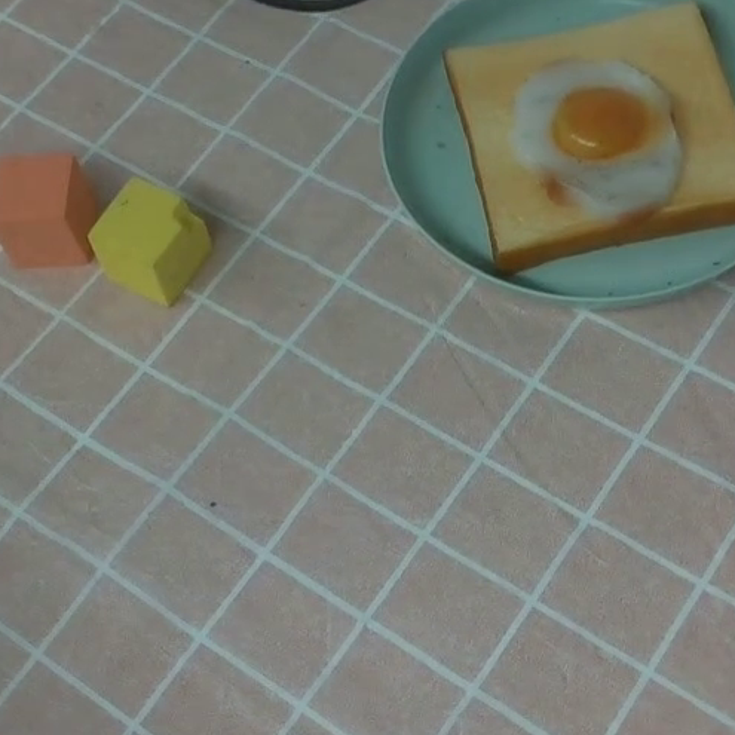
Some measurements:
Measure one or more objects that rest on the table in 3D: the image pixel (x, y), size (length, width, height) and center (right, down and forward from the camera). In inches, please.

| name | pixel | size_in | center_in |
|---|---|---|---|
| yellow block | [147, 241] | [1.5, 1.4, 1.6] | [-3.6, -1.9, 22.5] |

